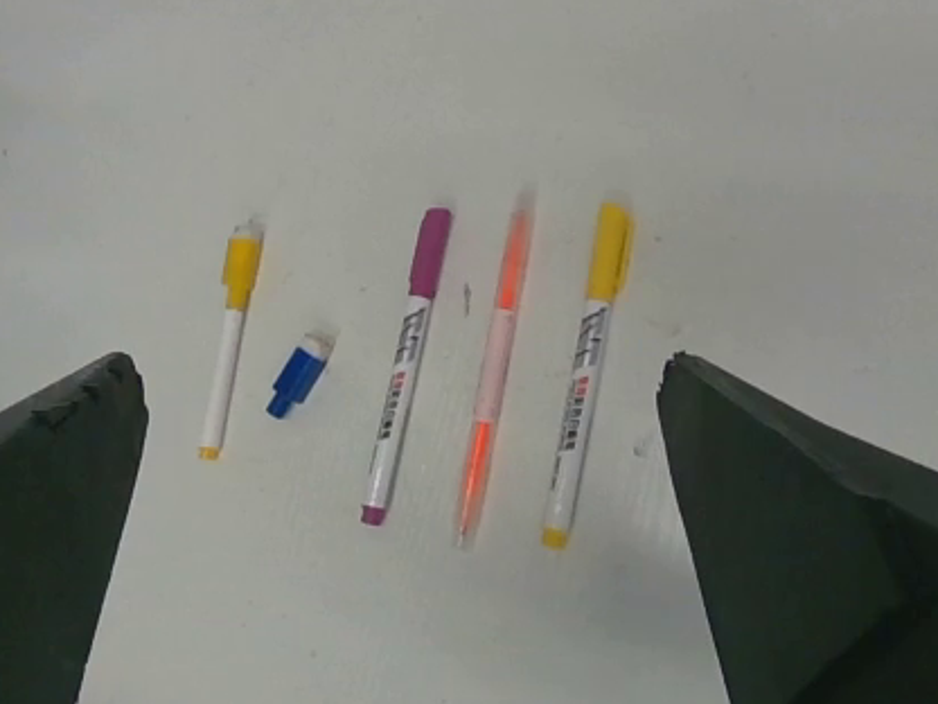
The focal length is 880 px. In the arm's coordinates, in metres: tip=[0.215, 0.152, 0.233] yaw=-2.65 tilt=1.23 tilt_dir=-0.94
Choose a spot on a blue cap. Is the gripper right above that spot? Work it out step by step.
Blue cap: at (305, 366)
Spot straight below the gripper: (619, 483)
Error right in the image ≈ -0.135 m
Error up in the image ≈ 0.055 m
Image right, in the arm's axes = (cos(yaw), sin(yaw)) = (cos(-2.65), sin(-2.65)) = (-0.882, -0.472)
Image up, in the arm's axes = (-sin(yaw), cos(yaw)) = (0.472, -0.882)
Move = error right * image right + error up * image up = -0.135 * (-0.882, -0.472) + 0.055 * (0.472, -0.882) = (0.145, 0.015) m
Target = tip + move = (0.215, 0.152) + (0.145, 0.015) = (0.360, 0.167) m
Distance to move = sqrt(0.145^2 + 0.015^2) = 0.146 m
Lined up (within 0.02 m)? 0.146 >= 0.02, so no
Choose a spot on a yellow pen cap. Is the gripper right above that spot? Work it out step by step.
Yellow pen cap: at (616, 222)
Spot straight below the gripper: (619, 483)
Error right in the image ≈ 0.007 m
Error up in the image ≈ 0.105 m
Image right, in the arm's axes = (cos(yaw), sin(yaw)) = (cos(-2.65), sin(-2.65)) = (-0.882, -0.472)
Image up, in the arm's axes = (-sin(yaw), cos(yaw)) = (0.472, -0.882)
Move = error right * image right + error up * image up = 0.007 * (-0.882, -0.472) + 0.105 * (0.472, -0.882) = (0.043, -0.096) m
Target = tip + move = (0.215, 0.152) + (0.043, -0.096) = (0.258, 0.056) m
Distance to move = sqrt(0.043^2 + (-0.096)^2) = 0.105 m
Lined up (within 0.02 m)? 0.105 >= 0.02, so no
